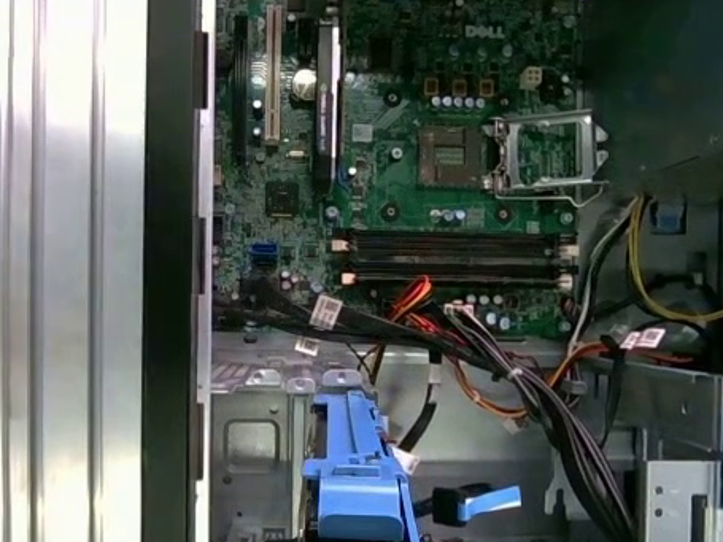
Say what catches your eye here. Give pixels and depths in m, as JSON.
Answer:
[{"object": "blue carrier", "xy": [358, 520], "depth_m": 0.125}, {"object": "cage", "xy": [261, 447], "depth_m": 0.412}]

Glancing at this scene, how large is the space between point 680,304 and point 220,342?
1.028 ft

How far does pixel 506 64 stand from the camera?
432 millimetres

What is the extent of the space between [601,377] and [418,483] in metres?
0.14

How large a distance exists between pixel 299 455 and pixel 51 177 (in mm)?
248

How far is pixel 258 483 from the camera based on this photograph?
410 mm

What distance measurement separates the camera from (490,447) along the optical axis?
1.426 ft

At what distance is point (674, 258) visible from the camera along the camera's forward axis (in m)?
0.45

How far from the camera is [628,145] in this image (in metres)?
0.39

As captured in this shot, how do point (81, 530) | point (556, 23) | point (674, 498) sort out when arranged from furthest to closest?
point (556, 23) → point (81, 530) → point (674, 498)

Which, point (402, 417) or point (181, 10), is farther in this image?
point (402, 417)

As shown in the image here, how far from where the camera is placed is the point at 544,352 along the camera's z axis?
43.5cm

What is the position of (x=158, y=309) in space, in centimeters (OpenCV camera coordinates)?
(-8.1, 1.5, 24.5)

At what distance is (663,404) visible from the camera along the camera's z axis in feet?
1.07

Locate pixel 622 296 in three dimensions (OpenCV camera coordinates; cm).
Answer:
(17.8, 1.8, 44.4)

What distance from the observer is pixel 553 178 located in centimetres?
41.8

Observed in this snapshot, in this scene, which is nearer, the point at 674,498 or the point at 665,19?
the point at 674,498

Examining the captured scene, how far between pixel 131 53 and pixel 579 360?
35.5 cm
